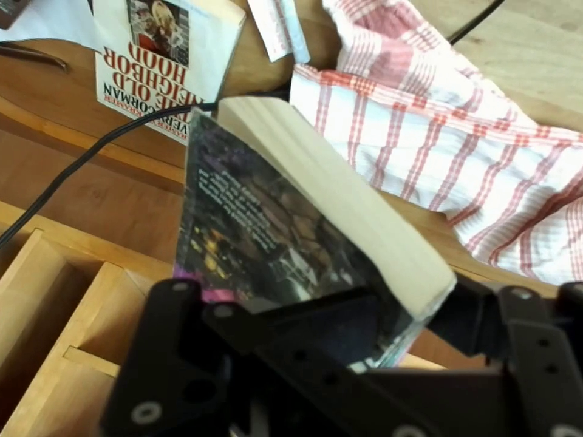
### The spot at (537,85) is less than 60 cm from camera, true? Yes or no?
yes

